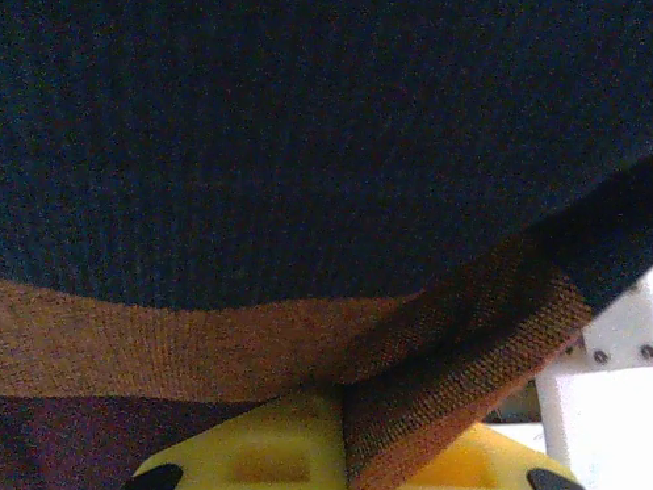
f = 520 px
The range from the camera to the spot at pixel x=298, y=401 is 0.081 m.
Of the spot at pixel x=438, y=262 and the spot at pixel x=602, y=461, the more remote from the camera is the spot at pixel x=602, y=461.
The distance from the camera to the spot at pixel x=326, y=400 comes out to 0.082 m.
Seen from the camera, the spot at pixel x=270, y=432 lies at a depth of 0.073 m.
